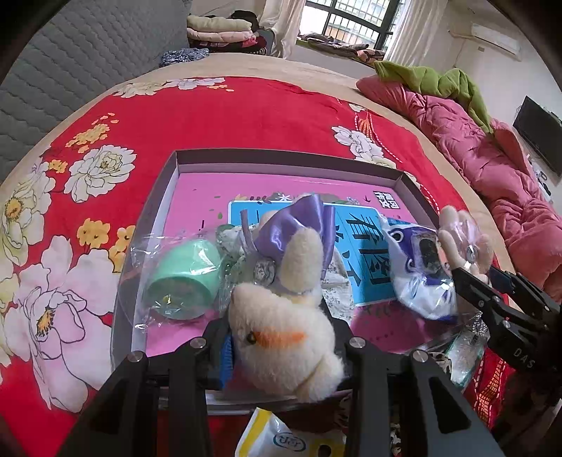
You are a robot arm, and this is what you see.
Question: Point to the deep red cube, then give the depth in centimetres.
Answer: I can't tell, because I don't see any deep red cube.

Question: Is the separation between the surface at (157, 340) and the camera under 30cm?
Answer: yes

